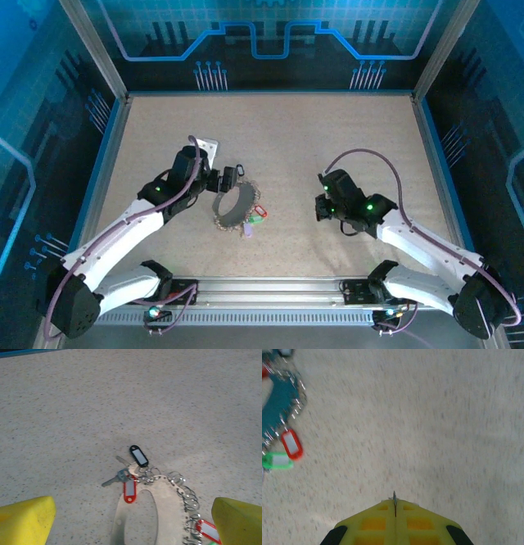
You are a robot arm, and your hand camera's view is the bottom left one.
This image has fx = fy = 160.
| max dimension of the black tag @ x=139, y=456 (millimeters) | 48 |
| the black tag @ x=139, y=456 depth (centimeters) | 29.6 |
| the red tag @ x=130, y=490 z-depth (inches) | 10.6 |
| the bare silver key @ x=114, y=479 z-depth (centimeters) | 27.9 |
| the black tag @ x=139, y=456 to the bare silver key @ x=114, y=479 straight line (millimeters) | 62 |
